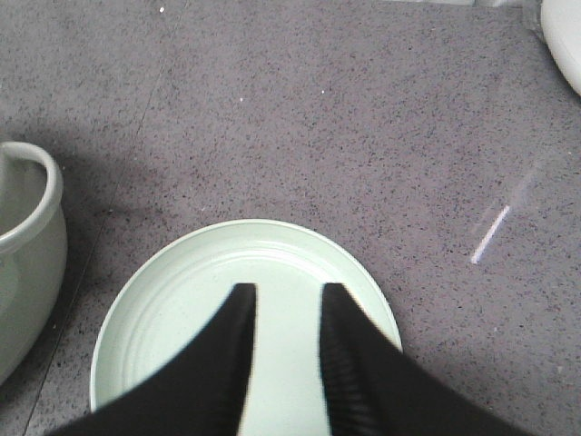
I'm trying to tell which is farther from the camera, the spot at (x=555, y=312) or the spot at (x=86, y=163). -> the spot at (x=86, y=163)
What depth does the camera see the spot at (x=265, y=105) at, in centimeters? -> 45.5 centimeters
What distance is the spot at (x=40, y=127) from the camera at, in centimeters? -> 43.3 centimeters
Can you estimate how far the spot at (x=86, y=163) is from the spot at (x=265, y=105), in centimeters? -> 17.7 centimeters
For this image, determine the depth of the spot at (x=285, y=378). Measure in centimeters. -> 30.0 centimeters
What depth would a depth sensor at the camera report for the spot at (x=500, y=360), in centimeters? -> 31.8 centimeters
